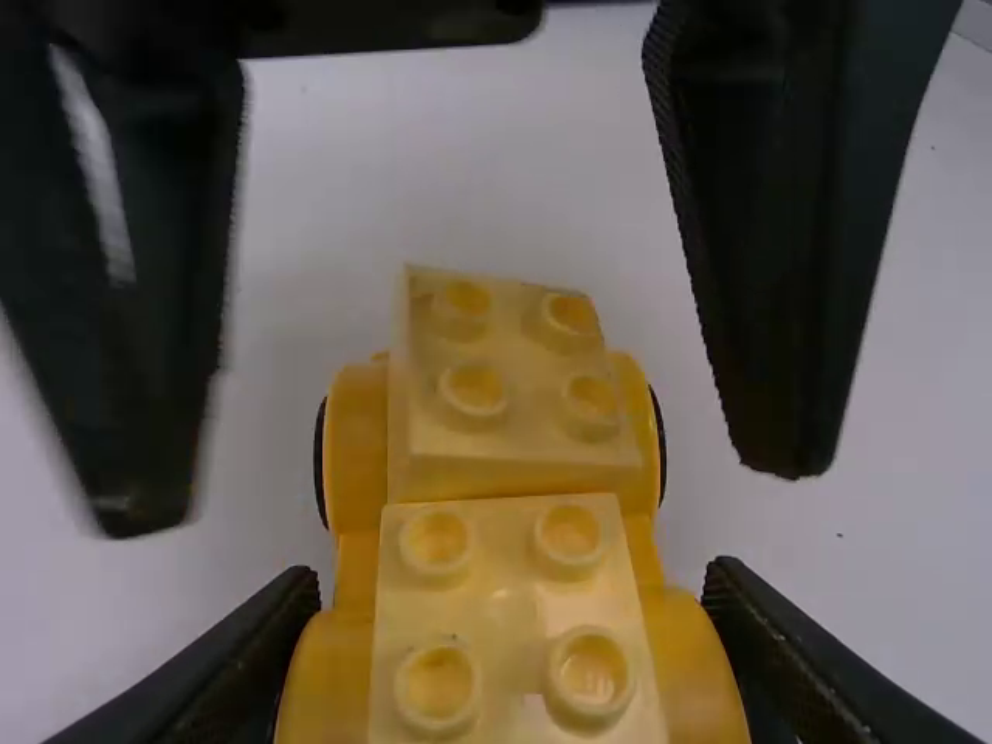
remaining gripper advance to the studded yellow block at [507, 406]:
0.6cm.
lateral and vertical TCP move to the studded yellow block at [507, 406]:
0.1cm left, then 3.1cm up.
